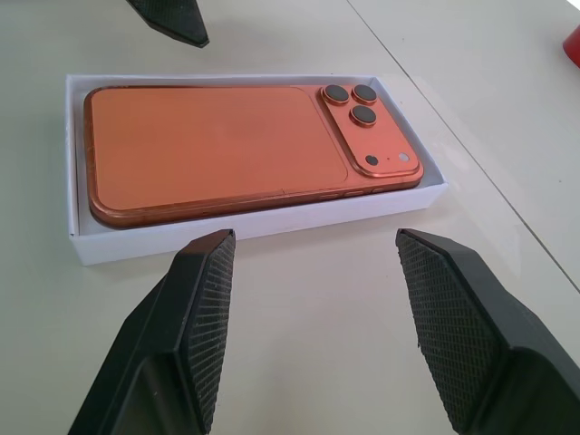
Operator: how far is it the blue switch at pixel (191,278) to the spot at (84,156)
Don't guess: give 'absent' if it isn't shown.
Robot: absent
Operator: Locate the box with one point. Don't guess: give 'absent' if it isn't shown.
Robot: (262,223)
